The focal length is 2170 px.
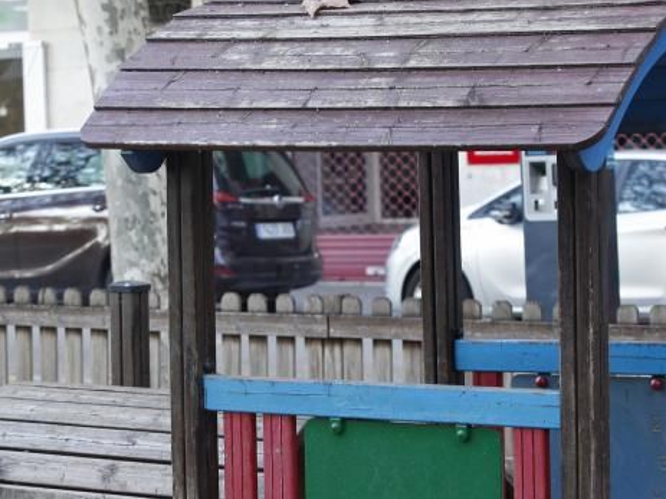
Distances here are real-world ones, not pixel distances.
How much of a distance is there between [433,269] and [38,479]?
149cm

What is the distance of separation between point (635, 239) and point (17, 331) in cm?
633

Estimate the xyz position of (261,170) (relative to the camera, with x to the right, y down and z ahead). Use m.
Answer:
(-0.62, -0.68, 18.71)

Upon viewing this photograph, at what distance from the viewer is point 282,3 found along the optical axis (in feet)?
20.8

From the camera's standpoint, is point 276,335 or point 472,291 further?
point 472,291

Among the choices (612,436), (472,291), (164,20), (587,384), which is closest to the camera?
(587,384)

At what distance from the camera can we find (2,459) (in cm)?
679

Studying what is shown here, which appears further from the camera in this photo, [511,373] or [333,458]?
[511,373]

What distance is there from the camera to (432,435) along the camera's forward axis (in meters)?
5.93

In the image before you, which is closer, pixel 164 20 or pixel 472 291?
pixel 472 291

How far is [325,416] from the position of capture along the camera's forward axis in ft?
19.9

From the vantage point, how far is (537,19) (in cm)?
576

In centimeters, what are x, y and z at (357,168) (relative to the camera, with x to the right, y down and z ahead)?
(27, -90, 2420)

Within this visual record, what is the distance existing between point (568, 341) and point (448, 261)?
5.67 ft

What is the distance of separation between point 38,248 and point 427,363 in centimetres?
1150

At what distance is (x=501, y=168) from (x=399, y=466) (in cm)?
1644

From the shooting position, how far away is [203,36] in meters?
6.23

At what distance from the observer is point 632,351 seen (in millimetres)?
6768

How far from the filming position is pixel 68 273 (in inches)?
714

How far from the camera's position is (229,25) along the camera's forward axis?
6.27 meters

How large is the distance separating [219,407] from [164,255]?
25.1 feet

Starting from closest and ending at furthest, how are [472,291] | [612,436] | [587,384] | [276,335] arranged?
[587,384] < [612,436] < [276,335] < [472,291]

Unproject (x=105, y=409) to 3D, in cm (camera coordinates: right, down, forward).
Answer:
(-72, 51, 685)
